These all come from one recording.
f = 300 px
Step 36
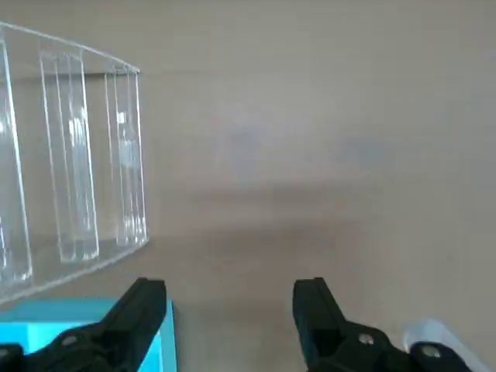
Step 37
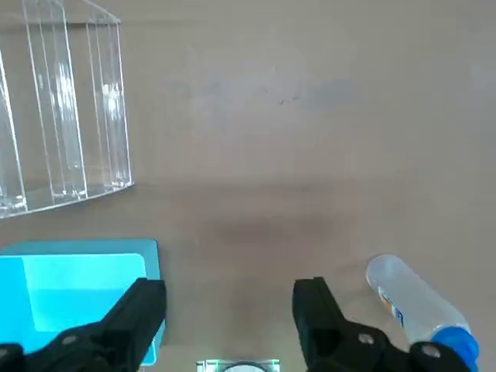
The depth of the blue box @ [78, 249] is 60 cm.
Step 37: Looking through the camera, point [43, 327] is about 69 cm away.
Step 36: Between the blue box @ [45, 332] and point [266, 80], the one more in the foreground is point [266, 80].
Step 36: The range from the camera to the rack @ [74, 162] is 55 cm.
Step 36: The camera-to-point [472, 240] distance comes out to 55 cm.
